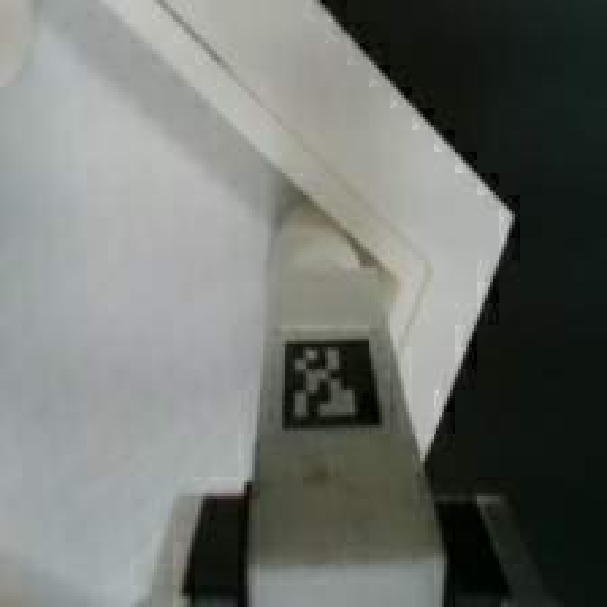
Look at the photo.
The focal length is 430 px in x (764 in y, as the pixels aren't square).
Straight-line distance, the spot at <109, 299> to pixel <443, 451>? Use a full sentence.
In the real scene, the spot at <109, 299> and pixel <443, 451> are separated by 14.2 centimeters, point to point.
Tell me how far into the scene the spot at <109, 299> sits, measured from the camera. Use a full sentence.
From where the picture was taken, the spot at <109, 299> is about 15.3 centimeters away.
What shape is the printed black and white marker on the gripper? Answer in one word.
Square
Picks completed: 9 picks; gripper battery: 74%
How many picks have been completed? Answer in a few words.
9 picks
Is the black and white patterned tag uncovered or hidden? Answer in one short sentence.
The tag is uncovered and in plain view.
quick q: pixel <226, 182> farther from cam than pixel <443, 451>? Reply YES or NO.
NO
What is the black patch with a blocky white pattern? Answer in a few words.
A fiducial marker tag
